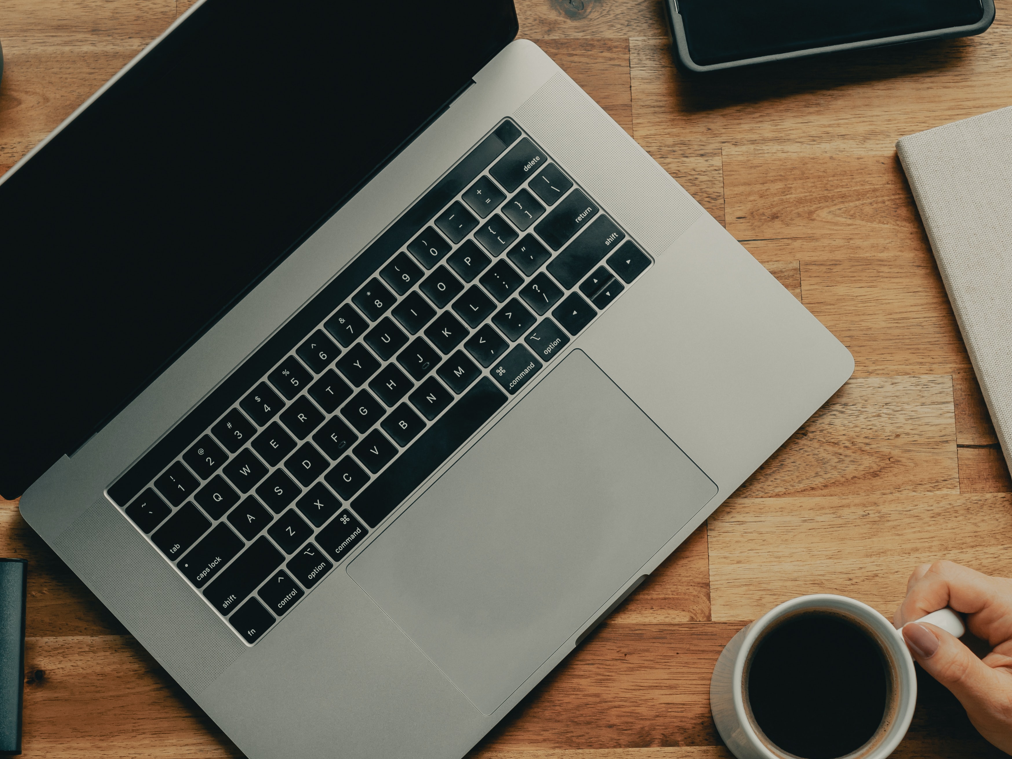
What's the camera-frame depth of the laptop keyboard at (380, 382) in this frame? ~62.5 cm.
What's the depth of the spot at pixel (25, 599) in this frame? ~64.0 cm.
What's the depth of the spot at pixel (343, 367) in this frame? ~62.4 cm.
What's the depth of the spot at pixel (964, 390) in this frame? ~67.6 cm.
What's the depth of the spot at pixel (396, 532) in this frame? ~62.0 cm.
